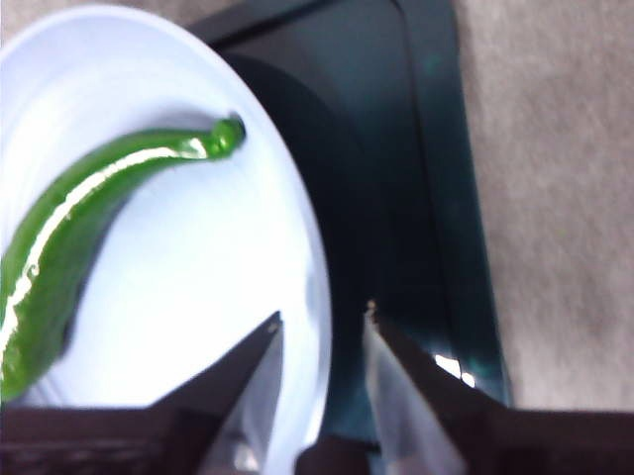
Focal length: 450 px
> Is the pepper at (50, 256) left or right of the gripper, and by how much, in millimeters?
left 105 millimeters
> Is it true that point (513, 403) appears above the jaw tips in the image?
no
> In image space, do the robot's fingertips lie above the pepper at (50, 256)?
no
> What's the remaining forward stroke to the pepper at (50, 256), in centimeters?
5.1 centimeters
